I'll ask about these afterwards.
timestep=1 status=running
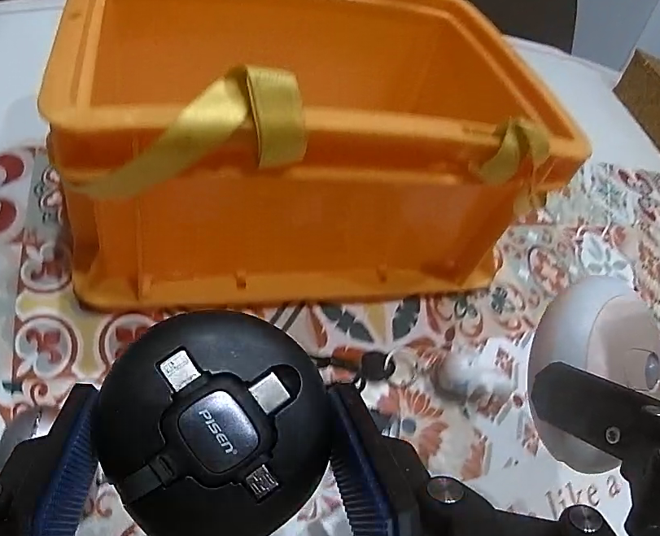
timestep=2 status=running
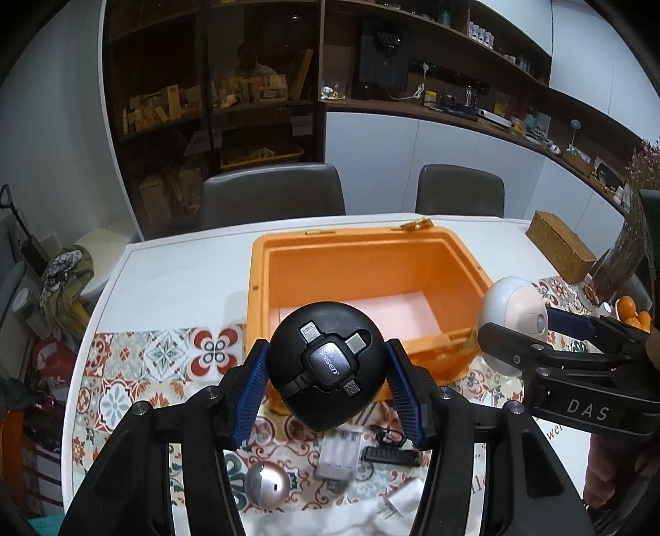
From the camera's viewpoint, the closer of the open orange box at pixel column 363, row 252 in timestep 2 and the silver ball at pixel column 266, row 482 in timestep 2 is the silver ball.
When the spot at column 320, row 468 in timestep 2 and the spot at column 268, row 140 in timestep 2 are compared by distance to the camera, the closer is the spot at column 320, row 468 in timestep 2.
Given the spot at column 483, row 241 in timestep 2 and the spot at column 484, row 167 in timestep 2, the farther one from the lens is the spot at column 484, row 167 in timestep 2.
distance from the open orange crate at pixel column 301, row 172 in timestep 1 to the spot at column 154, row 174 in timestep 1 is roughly 2.6 inches
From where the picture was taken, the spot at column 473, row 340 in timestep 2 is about 8.6 inches away.
